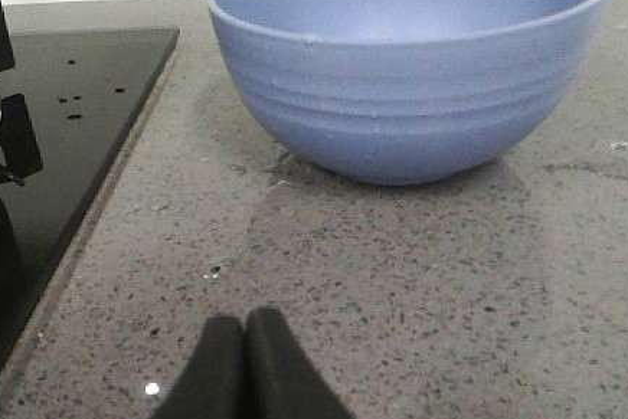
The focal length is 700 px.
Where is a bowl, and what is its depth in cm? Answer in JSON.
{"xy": [398, 61], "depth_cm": 21.4}
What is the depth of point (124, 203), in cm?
28.8
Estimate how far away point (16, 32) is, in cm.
51.3
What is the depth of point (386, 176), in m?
0.262
